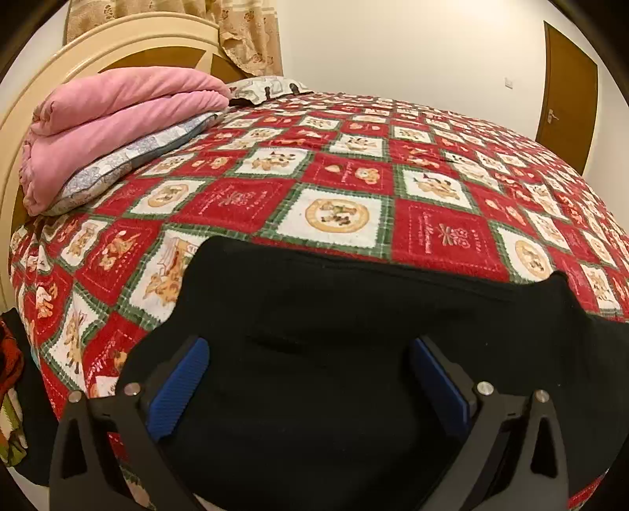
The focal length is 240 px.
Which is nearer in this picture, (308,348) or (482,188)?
(308,348)

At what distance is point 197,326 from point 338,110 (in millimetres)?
693

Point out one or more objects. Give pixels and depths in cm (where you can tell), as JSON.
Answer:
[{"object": "red patchwork bedspread", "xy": [244, 201], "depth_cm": 21.4}, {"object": "folded pink blanket", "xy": [106, 118]}, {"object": "pillow", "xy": [130, 157], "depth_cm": 30.7}, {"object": "cream headboard", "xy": [35, 102]}, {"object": "brown door", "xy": [566, 94]}]

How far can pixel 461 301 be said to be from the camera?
0.398ft

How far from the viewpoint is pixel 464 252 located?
15.9cm

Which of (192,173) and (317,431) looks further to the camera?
(192,173)

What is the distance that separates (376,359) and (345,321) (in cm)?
2.5

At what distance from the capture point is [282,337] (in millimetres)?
115

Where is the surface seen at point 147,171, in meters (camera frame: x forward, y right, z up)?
(0.319, -0.273, 0.165)

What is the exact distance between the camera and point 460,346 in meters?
0.10

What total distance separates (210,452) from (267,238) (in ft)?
0.47

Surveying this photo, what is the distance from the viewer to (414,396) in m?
0.09

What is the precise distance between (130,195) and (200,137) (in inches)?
11.51

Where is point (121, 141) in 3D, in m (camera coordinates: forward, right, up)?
(0.293, -0.338, 0.231)

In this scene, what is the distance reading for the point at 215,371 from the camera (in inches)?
4.07

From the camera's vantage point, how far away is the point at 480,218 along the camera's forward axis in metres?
0.19

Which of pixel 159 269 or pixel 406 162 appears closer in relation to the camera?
pixel 159 269

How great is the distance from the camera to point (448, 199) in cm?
21.5
